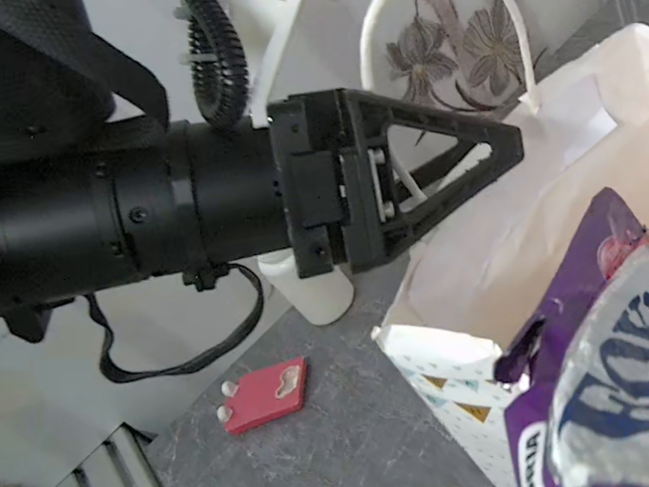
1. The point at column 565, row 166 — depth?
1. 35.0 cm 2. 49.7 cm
1.
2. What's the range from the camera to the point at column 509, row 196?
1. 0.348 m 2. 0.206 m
1.
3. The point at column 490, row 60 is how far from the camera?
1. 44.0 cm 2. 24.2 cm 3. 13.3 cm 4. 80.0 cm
4.
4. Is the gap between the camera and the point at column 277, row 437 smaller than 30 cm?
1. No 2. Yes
1.
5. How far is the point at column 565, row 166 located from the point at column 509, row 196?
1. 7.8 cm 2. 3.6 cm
2.
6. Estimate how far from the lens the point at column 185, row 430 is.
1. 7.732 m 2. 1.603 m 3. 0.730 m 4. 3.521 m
3.
